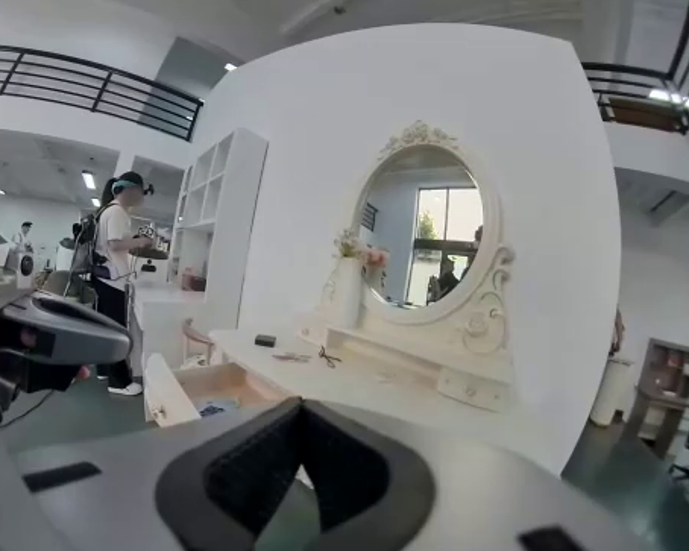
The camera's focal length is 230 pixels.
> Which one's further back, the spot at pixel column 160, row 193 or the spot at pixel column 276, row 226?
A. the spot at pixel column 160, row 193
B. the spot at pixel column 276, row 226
A. the spot at pixel column 160, row 193
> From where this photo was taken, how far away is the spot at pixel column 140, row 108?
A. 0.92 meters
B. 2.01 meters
B. 2.01 meters
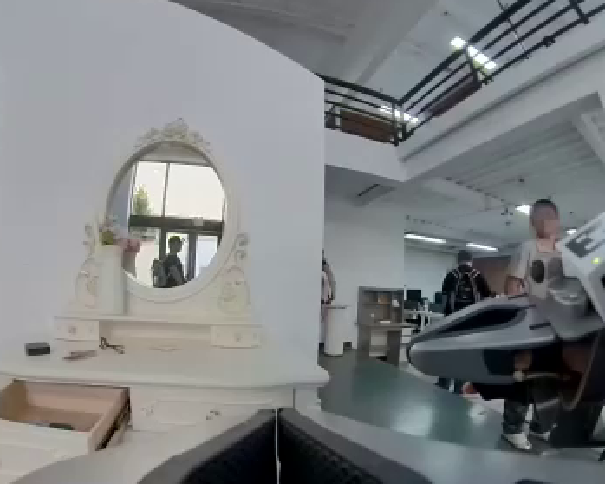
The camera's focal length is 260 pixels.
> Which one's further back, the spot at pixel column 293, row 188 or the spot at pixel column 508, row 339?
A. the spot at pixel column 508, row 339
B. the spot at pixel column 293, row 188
B. the spot at pixel column 293, row 188
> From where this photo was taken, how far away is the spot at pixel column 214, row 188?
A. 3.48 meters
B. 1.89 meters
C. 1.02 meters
C. 1.02 meters
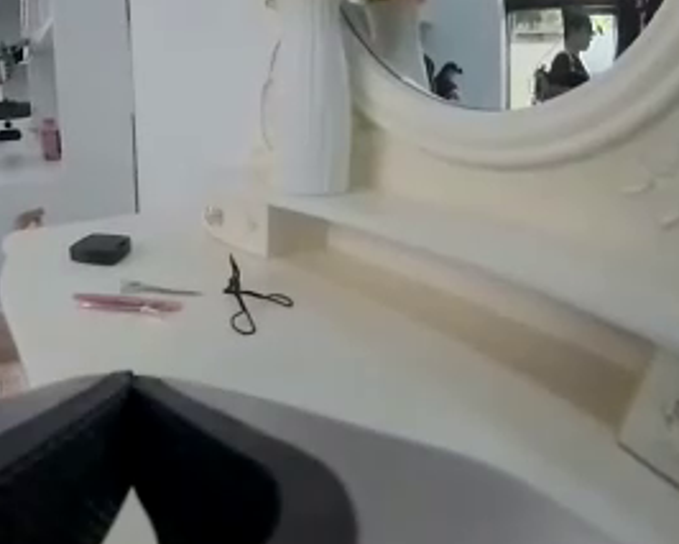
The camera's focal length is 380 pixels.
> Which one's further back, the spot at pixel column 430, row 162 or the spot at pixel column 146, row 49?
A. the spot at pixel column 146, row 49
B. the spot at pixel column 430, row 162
A. the spot at pixel column 146, row 49
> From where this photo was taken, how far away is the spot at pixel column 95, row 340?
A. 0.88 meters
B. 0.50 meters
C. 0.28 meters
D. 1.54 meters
C. 0.28 meters
